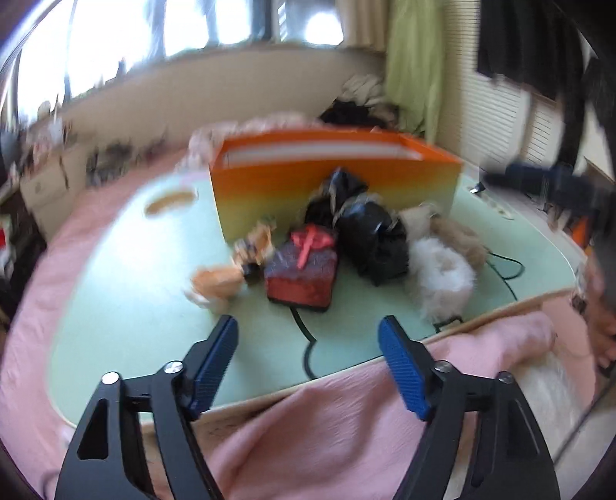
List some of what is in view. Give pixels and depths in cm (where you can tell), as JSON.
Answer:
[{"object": "pink blanket", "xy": [346, 423], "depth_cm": 8.5}, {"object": "small orange toy", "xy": [216, 284], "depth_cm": 12.6}, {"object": "orange box", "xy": [276, 182], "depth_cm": 16.4}, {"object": "dark red pouch", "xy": [303, 269], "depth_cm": 12.8}, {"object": "black cable", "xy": [304, 327]}, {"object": "pale green table", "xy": [134, 307], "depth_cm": 13.9}]

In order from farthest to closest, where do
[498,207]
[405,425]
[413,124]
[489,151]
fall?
[413,124] → [489,151] → [498,207] → [405,425]

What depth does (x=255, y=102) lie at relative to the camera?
43.26 inches

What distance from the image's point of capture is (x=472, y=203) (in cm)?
24.7

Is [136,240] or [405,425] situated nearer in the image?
[405,425]

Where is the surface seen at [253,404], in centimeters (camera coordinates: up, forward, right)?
(-7.0, 9.4, -2.5)

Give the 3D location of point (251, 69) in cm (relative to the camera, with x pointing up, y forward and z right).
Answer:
(102.2, 96.9, -29.4)

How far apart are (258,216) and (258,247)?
0.122 feet

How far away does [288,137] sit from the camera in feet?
0.848

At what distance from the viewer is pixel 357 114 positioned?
105.2cm

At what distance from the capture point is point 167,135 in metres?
1.093

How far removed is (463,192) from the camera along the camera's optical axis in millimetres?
268

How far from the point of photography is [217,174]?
15.1 centimetres

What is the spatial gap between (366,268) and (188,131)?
1.417 m

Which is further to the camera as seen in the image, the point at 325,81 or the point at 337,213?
the point at 325,81

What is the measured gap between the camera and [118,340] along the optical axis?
0.382 feet

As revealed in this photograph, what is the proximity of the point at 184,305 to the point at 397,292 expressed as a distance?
0.462ft

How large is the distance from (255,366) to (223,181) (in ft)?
0.404
